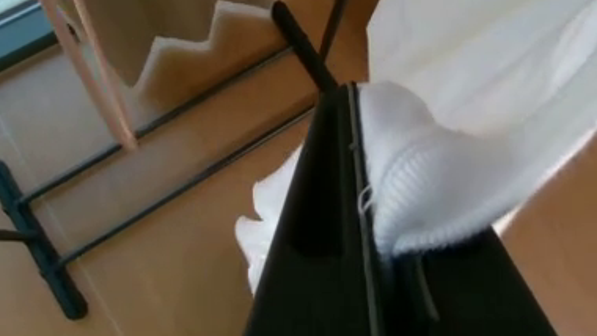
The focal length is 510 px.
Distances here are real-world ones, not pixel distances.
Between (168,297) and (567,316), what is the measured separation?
93.2 centimetres

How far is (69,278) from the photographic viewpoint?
3.744ft

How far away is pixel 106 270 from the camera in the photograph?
1156 millimetres

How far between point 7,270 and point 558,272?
1.258 metres

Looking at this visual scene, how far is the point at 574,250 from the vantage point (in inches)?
49.37

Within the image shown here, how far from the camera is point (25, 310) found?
112.8cm

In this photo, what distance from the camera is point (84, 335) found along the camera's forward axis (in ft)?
3.700

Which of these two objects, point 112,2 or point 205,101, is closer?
point 112,2

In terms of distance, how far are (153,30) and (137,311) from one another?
0.616 meters

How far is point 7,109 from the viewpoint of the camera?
1.202 metres

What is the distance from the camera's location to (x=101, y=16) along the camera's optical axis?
36.35 inches

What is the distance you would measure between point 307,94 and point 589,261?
81.5 cm

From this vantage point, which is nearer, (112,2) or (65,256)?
(112,2)

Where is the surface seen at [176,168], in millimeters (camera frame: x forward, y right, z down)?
(1208, -281, -1)

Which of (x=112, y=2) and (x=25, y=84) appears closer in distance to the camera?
(x=112, y=2)

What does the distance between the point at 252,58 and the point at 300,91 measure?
14.8 cm

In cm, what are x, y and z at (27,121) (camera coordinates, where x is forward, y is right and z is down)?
(120.0, -62.0, -10.9)

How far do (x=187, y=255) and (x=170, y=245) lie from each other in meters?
0.044

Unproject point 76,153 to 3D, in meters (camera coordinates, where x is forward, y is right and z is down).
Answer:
(1.197, -0.506, -0.037)

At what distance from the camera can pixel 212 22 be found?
1278mm

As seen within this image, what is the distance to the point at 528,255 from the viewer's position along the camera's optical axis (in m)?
1.245
